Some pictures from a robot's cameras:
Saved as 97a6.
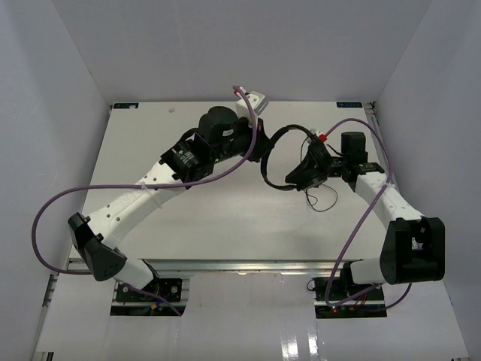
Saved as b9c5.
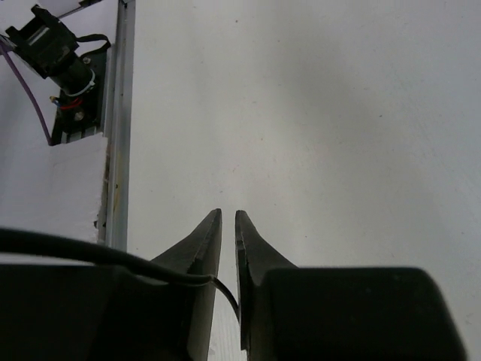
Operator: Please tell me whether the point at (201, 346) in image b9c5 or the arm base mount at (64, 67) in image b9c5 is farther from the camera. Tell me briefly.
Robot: The arm base mount at (64, 67) in image b9c5, I'd say.
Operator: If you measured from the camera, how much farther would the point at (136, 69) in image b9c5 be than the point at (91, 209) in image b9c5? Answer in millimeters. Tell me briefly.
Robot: Just about 124mm.
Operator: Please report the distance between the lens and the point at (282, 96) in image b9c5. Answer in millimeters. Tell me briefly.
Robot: About 416mm from the camera.
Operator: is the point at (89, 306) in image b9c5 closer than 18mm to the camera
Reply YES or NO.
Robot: NO.
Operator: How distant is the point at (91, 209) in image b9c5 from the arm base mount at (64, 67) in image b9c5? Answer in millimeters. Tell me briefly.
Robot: It comes to 250mm.
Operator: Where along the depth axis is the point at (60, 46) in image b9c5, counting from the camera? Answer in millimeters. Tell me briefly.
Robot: 457mm.
